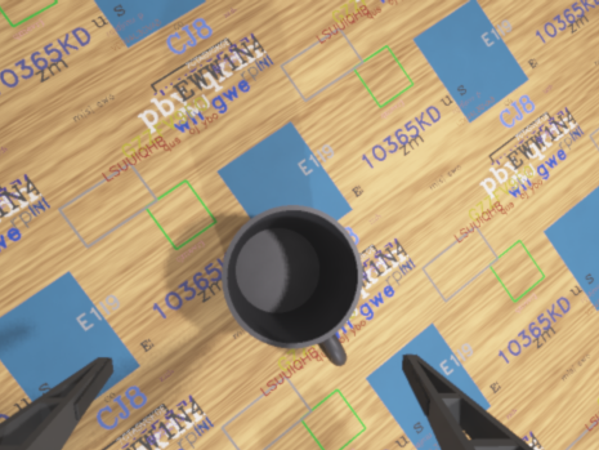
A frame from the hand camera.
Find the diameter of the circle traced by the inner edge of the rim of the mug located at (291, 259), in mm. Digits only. 74
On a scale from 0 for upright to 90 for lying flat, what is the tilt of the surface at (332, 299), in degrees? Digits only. 3
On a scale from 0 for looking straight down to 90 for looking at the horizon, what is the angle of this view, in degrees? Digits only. 10
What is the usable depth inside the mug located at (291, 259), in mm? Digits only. 75
